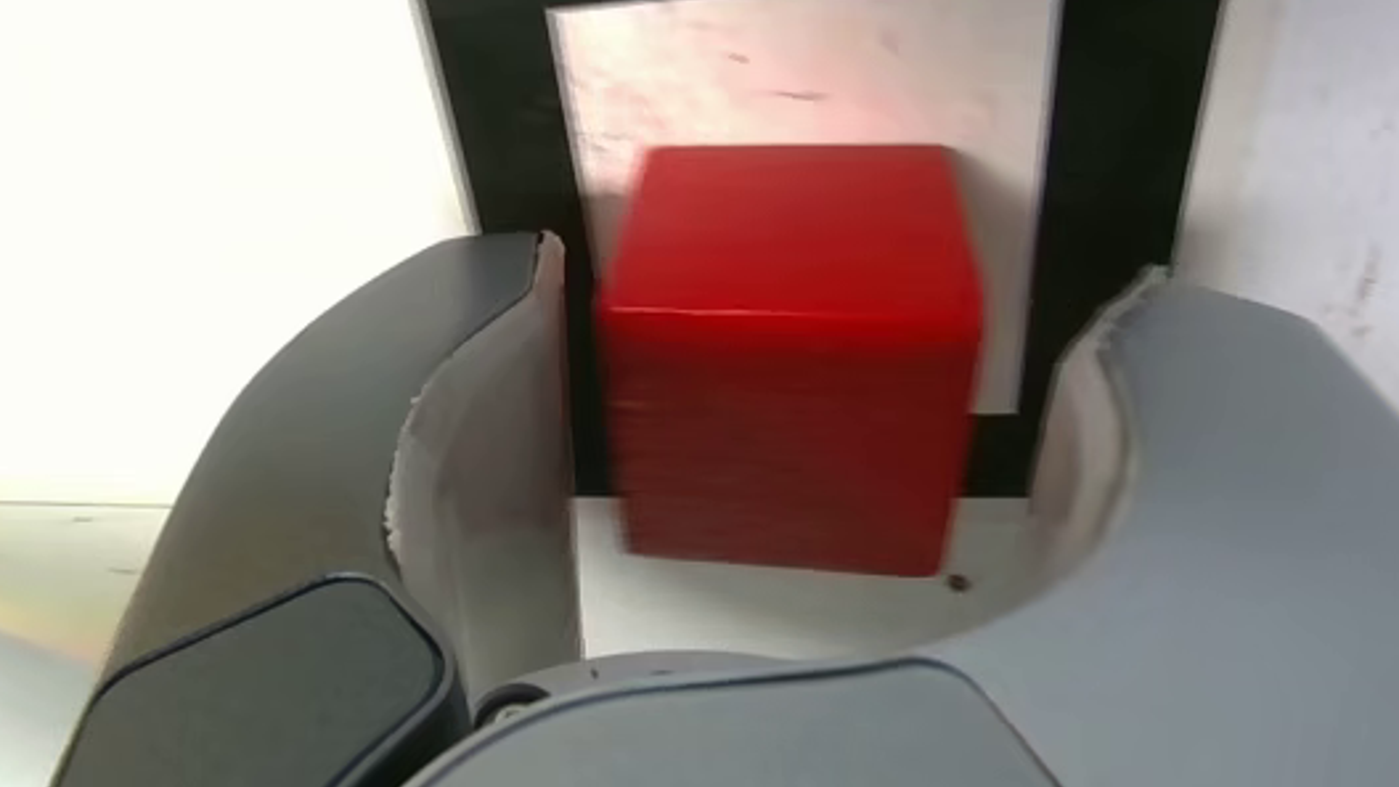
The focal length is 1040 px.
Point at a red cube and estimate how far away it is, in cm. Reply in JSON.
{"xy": [790, 300], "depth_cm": 10.9}
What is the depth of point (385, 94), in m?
0.146
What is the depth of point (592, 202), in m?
0.151
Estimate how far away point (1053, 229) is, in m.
0.140
